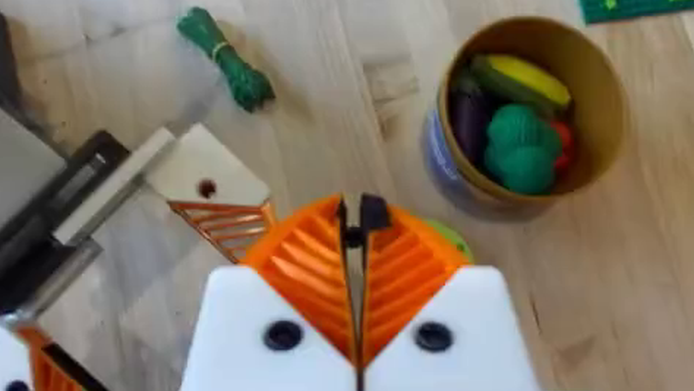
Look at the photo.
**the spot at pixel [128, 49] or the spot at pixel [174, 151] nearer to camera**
The spot at pixel [174, 151]

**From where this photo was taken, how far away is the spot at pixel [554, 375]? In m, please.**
0.459 m

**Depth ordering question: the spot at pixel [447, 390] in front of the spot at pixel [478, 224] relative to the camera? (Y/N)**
Y

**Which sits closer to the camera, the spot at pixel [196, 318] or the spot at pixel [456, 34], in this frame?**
The spot at pixel [196, 318]

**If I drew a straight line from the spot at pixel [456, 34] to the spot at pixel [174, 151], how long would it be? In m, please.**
0.333 m

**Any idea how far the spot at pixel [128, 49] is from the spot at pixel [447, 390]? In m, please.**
0.444 m

